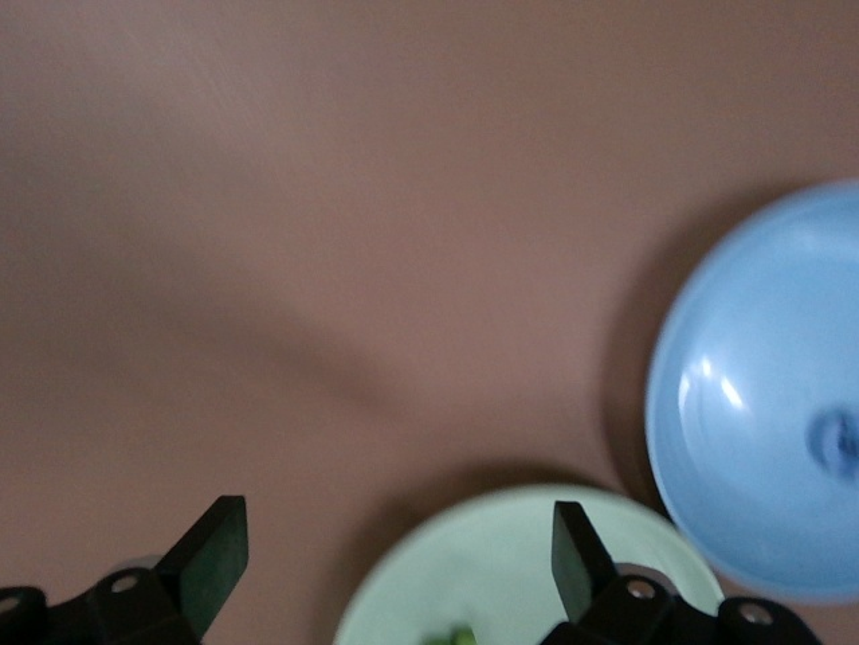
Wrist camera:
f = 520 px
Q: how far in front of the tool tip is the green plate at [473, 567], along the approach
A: 8.9 centimeters
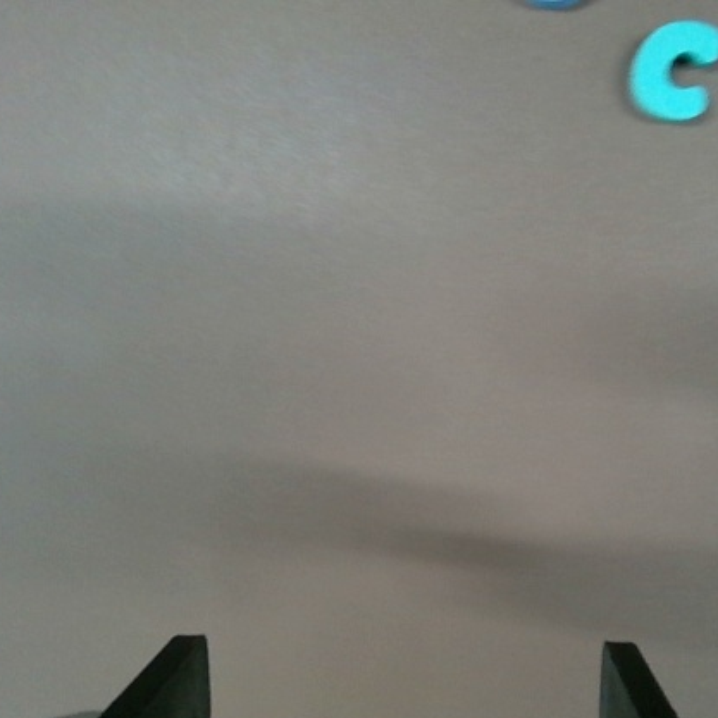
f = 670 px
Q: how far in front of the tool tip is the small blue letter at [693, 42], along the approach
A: 3.0 centimeters
